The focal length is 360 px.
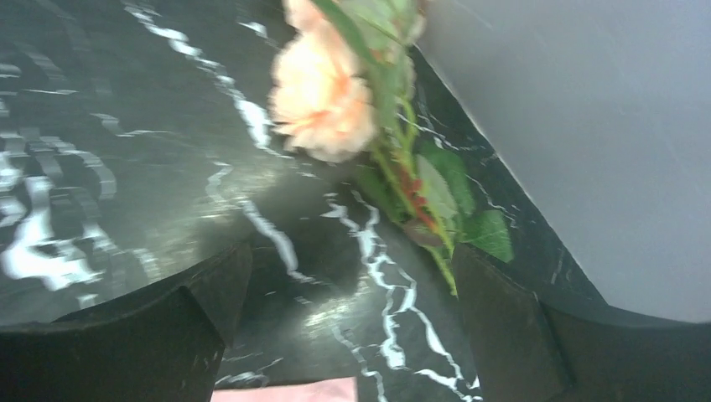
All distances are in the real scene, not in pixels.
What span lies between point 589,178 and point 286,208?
0.17m

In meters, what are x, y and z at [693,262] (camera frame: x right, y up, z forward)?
(0.177, -0.030, 0.189)

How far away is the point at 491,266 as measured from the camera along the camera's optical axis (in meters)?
0.11

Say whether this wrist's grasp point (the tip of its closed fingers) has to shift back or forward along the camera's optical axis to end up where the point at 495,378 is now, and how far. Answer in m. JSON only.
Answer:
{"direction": "back", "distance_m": 0.043}

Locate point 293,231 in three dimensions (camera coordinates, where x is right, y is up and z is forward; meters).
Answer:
(-0.037, -0.016, 0.211)

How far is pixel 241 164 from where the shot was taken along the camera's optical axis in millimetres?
204

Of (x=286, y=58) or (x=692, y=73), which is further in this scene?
(x=286, y=58)

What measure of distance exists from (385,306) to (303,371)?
61mm

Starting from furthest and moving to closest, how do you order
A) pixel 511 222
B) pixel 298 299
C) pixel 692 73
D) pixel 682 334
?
pixel 511 222, pixel 298 299, pixel 692 73, pixel 682 334

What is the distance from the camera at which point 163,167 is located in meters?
0.19

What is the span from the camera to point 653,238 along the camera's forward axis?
0.20m

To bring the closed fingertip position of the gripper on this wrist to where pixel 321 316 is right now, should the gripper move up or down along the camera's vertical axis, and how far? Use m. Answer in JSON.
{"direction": "down", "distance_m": 0.047}

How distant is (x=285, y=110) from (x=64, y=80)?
0.12 m

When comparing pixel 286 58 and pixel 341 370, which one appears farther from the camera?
pixel 341 370

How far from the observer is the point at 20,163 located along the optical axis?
0.582 feet

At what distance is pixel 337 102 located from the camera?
16.6 centimetres

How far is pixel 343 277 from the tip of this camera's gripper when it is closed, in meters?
0.07

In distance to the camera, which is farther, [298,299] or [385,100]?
[298,299]

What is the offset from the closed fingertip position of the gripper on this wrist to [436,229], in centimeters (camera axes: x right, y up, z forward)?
(4.5, 0.6, 4.7)

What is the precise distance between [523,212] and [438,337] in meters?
0.10

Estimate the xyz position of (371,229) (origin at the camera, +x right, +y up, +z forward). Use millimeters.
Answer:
(9, -15, 223)

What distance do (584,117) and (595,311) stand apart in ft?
0.46

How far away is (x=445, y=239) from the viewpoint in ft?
0.65

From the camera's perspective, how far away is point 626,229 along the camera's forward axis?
0.682ft

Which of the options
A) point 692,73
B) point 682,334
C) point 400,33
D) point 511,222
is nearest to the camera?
point 682,334

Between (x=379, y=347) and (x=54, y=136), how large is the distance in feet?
0.69

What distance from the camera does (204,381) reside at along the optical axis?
0.338 ft
